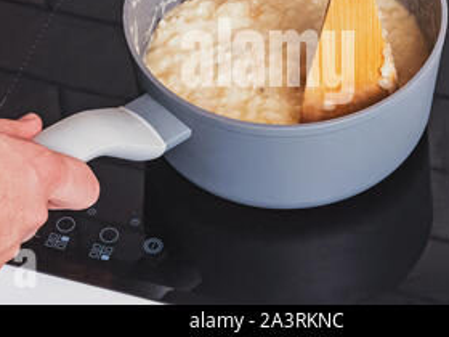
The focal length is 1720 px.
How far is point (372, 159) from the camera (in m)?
0.990
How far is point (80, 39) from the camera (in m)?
1.108
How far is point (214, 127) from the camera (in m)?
0.958
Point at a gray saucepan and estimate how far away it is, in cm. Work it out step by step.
Location: (258, 143)
Edge pixels: (37, 140), (444, 34)
Apparent size = sqrt((444 - 37)^2 + (140 - 34)^2) = 421 px
Real size: about 24.0 cm
Distance = focal length * real size / apparent size = 1720 * 24.0 / 421 = 98.1 cm
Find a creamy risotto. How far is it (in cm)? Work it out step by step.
Location: (260, 18)
Edge pixels: (145, 60), (411, 15)
Apparent size = sqrt((411 - 145)^2 + (60 - 15)^2) = 270 px
Real size: about 16.9 cm
Distance = focal length * real size / apparent size = 1720 * 16.9 / 270 = 107.7 cm
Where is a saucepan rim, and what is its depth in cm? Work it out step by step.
Location: (289, 129)
Edge pixels: (122, 23), (440, 55)
Apparent size = sqrt((440 - 122)^2 + (55 - 23)^2) = 320 px
Real size: about 17.6 cm
Distance = focal length * real size / apparent size = 1720 * 17.6 / 320 = 94.6 cm
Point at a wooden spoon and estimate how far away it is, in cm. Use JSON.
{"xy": [350, 21], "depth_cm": 98.6}
